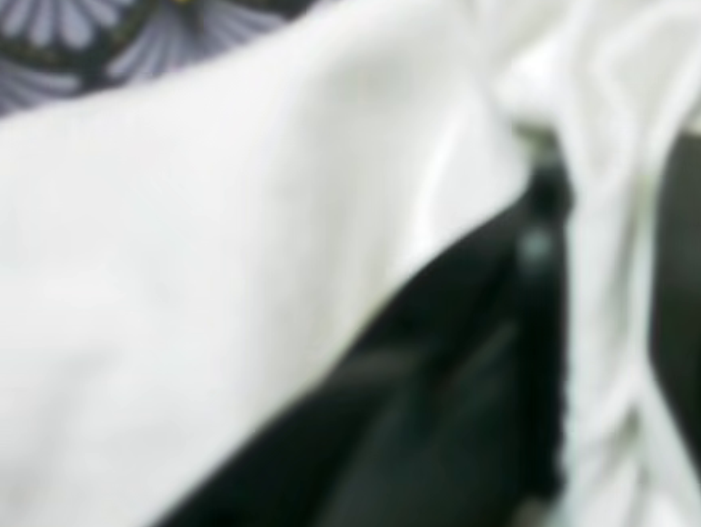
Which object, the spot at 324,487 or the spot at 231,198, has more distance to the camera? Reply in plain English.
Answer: The spot at 231,198, it's more distant.
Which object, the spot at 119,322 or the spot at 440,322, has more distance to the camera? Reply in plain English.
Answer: The spot at 119,322, it's more distant.
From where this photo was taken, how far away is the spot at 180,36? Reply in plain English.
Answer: Maybe 7.3 inches.
